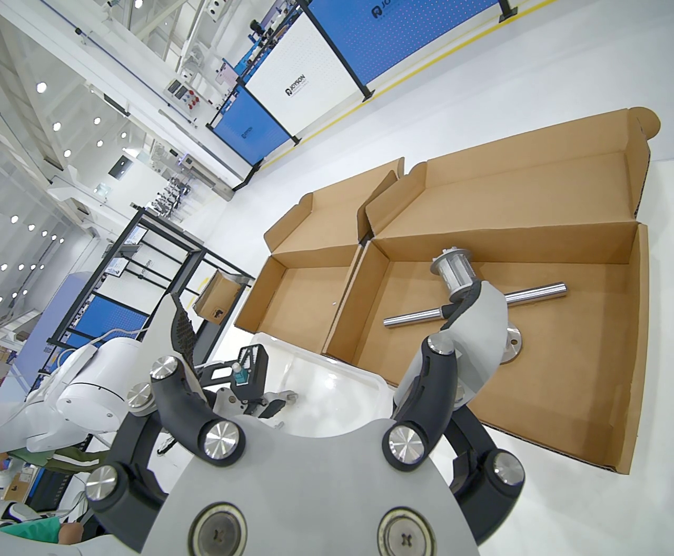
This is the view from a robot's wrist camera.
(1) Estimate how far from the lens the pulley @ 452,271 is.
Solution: 34.2 cm
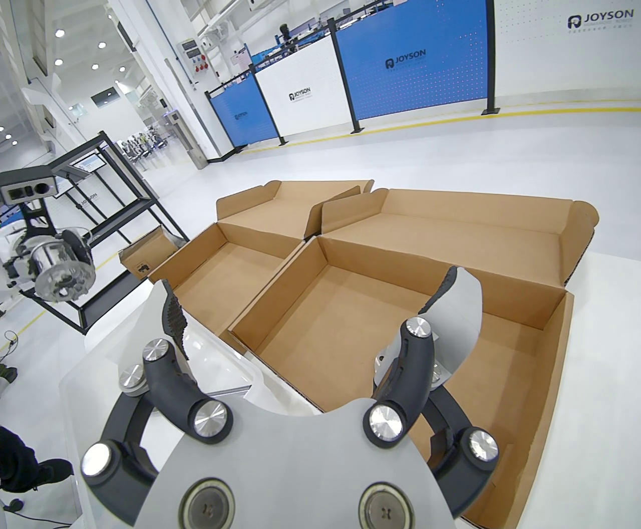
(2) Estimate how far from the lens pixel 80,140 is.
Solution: 348.7 cm
